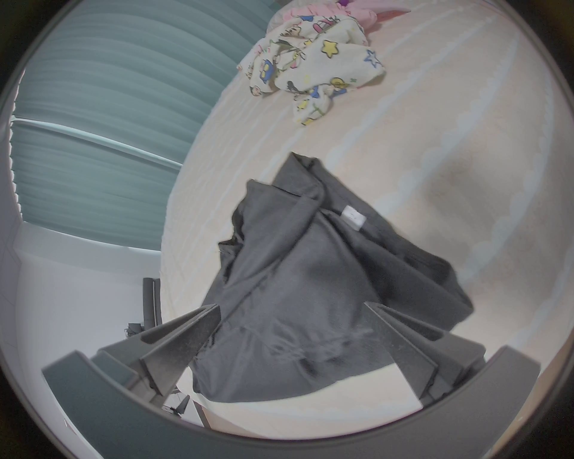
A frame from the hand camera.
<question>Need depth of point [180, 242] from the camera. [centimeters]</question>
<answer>approximately 55.5 centimeters</answer>
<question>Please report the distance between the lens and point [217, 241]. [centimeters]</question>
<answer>approximately 30.4 centimeters</answer>
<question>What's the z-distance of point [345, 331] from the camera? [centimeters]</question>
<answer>approximately 10.3 centimeters</answer>
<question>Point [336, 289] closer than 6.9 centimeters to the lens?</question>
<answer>no</answer>
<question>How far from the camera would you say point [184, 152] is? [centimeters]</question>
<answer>approximately 125.7 centimeters</answer>
